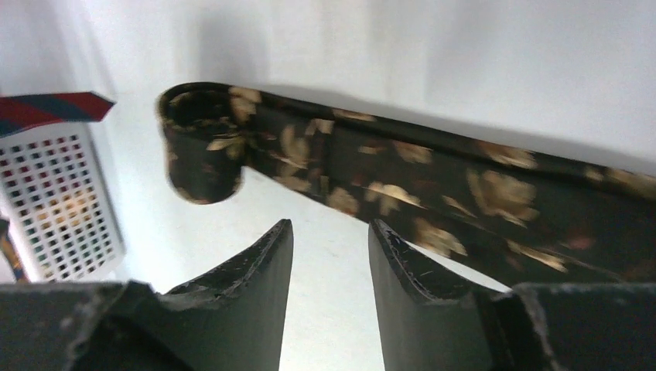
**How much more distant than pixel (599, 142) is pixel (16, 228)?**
Roughly 18.3cm.

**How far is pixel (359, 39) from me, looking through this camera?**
Maybe 18.1cm.

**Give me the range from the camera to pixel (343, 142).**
It's roughly 19.1cm from the lens.

